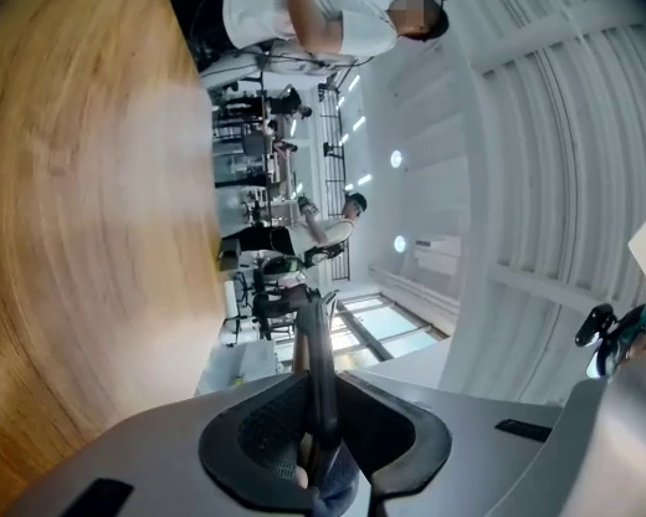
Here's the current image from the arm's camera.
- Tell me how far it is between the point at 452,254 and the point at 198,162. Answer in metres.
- 5.306 m
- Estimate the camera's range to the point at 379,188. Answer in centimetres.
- 641.6 cm
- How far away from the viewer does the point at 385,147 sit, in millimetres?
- 5966 mm
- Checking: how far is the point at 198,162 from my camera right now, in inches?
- 22.3 in
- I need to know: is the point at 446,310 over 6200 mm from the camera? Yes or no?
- No
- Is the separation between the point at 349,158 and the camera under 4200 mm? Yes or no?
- No
